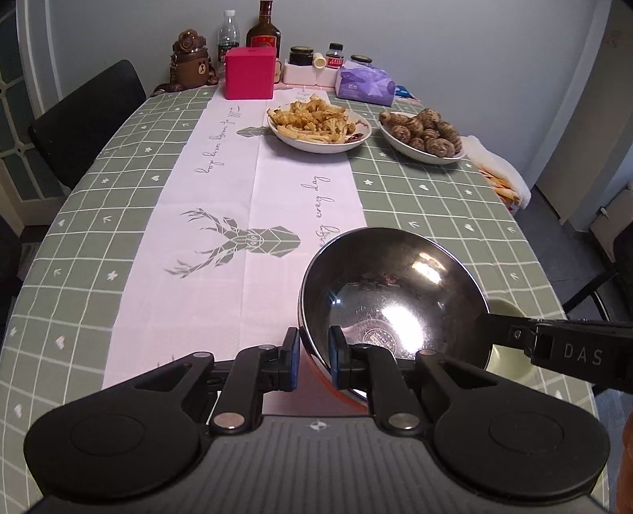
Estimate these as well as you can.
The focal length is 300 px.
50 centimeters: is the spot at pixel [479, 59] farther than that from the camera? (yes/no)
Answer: yes
